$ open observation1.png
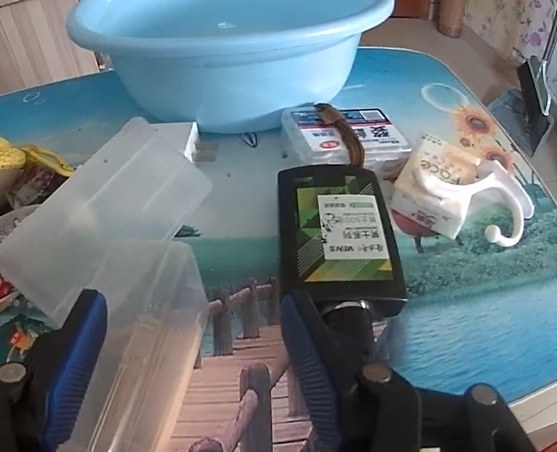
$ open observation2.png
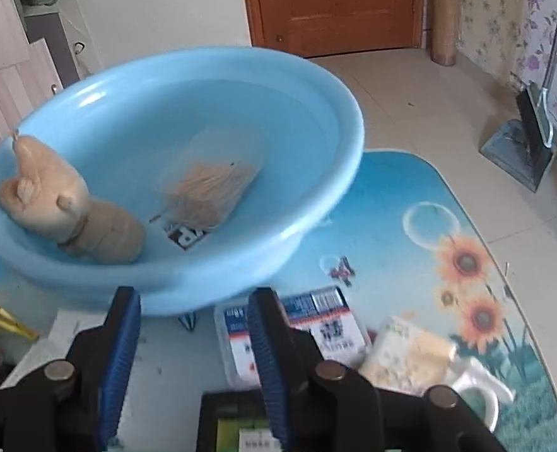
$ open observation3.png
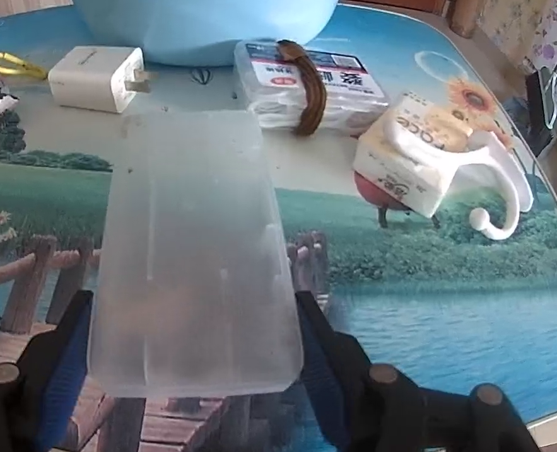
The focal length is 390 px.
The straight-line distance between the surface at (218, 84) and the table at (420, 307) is 16.6 cm.
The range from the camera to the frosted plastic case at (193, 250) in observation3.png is 11.2 cm.
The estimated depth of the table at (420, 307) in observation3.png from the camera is 14.9 cm.
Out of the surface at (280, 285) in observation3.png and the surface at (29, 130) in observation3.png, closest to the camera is the surface at (280, 285) in observation3.png.
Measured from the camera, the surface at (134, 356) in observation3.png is 9.5 cm away.
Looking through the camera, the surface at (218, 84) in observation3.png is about 22.0 cm away.
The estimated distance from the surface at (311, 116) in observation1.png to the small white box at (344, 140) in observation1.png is 3.0 cm.
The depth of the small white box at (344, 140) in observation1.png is 22.7 cm.
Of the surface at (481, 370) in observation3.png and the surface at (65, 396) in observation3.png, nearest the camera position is the surface at (65, 396) in observation3.png.
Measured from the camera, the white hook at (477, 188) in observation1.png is 21.5 cm away.
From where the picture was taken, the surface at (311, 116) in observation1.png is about 24.1 cm away.
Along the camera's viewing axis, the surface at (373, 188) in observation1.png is 21.2 cm out.
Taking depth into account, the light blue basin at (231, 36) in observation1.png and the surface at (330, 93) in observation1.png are 11.2 cm apart.
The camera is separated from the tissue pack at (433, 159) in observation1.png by 22.9 cm.
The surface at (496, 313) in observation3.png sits 15.1 cm from the camera.
